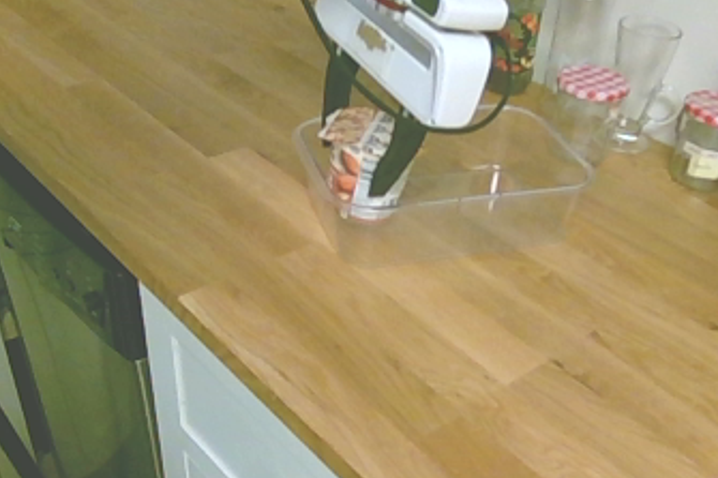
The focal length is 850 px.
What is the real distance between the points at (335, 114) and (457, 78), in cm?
17.5
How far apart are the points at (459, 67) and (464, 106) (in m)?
0.03
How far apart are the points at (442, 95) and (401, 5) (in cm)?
8.3
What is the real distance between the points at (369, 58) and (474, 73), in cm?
10.8
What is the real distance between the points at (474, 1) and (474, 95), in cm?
7.0
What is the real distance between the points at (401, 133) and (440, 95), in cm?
6.8
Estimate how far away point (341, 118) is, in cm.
78.0
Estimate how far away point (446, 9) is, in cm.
60.4
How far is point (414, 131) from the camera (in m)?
0.70
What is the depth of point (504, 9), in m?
0.63
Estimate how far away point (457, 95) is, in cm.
64.1
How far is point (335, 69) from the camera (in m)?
0.76
